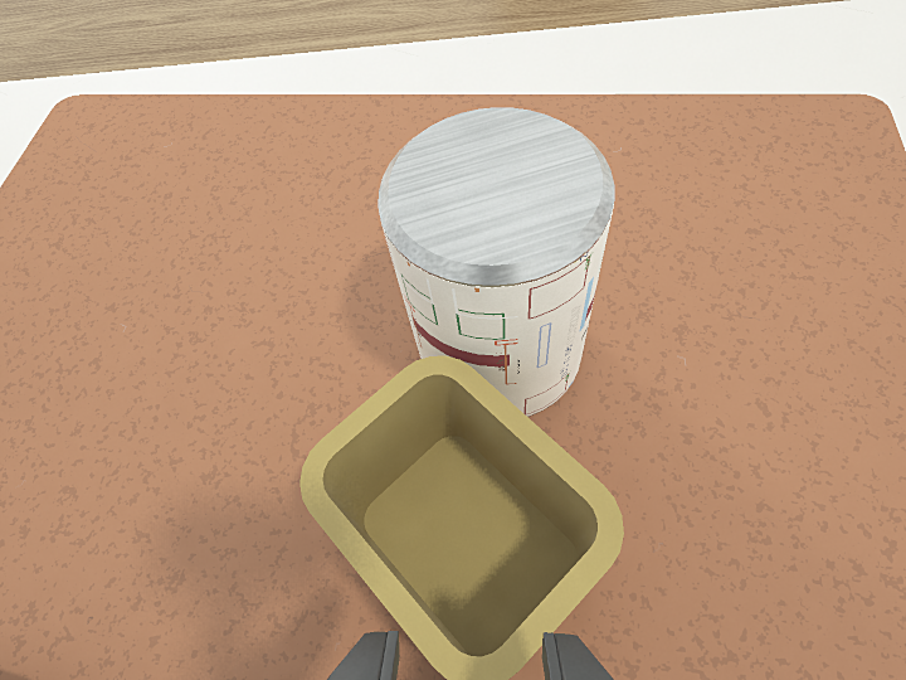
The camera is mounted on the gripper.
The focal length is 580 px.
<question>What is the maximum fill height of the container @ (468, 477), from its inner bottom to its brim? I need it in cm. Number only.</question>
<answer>5.9</answer>
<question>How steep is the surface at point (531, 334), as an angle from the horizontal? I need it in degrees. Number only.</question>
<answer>90</answer>
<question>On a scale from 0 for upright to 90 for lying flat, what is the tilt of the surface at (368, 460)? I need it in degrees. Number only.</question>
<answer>0</answer>
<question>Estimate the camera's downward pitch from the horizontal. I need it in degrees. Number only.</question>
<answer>60</answer>
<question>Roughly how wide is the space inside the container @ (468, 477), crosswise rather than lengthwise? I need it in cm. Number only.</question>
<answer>5.5</answer>
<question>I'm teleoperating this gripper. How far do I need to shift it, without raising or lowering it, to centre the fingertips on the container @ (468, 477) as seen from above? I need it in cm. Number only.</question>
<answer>4.1</answer>
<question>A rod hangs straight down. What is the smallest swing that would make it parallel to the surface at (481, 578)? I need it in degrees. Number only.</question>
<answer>90</answer>
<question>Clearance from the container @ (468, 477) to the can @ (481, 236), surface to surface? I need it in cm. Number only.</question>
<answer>0.4</answer>
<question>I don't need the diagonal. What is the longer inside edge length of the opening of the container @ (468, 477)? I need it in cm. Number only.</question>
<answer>7.5</answer>
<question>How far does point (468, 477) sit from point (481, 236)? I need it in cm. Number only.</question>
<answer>11.1</answer>
